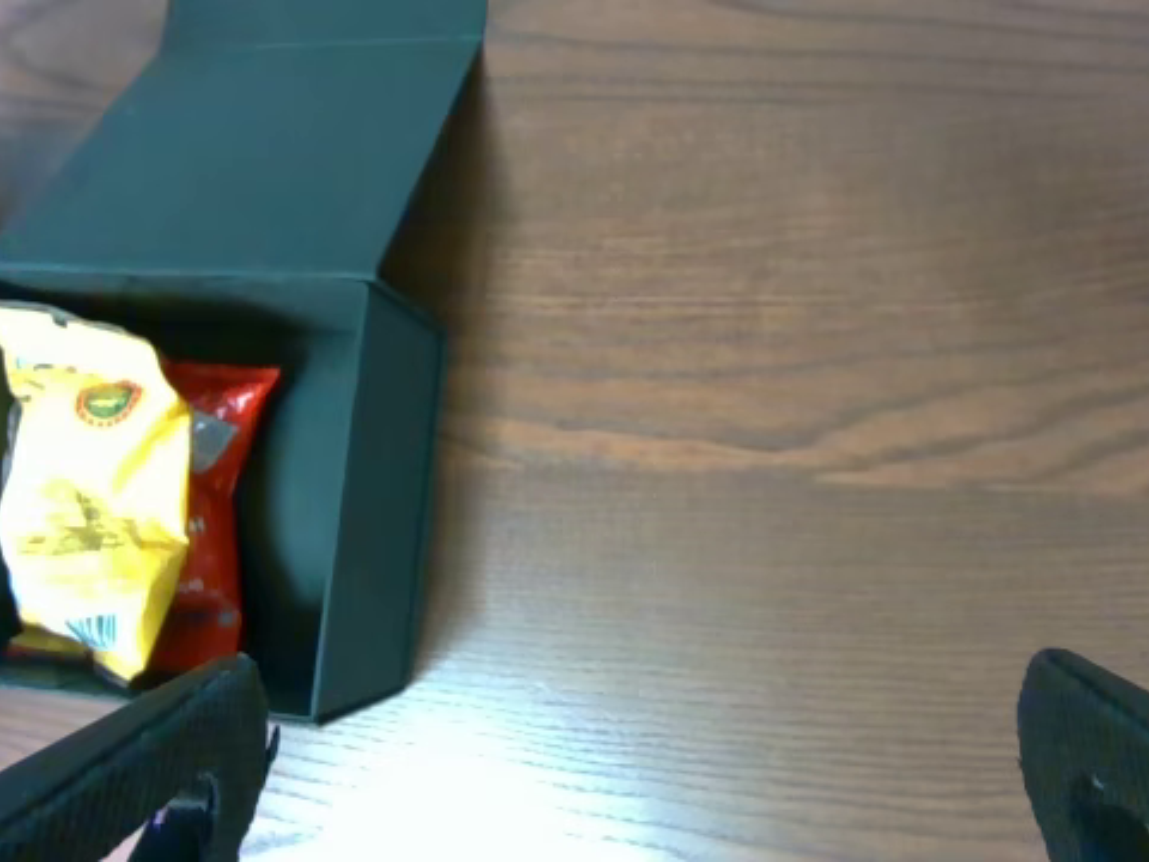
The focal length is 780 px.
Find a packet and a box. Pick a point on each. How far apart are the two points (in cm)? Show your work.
Packet: pixel (94, 494), depth: about 33.6 cm
Box: pixel (204, 231), depth: about 34.8 cm
Offset across the image: about 12.5 cm
Depth offset = 34.8 - 33.6 = 1.2 cm
Total distance = sqrt(offset across the image^2 + depth offset^2) = sqrt(12.5^2 + 1.2^2) = 12.6 cm
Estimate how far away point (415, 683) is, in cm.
37.3
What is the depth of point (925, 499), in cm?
35.1
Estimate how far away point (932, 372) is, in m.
0.359
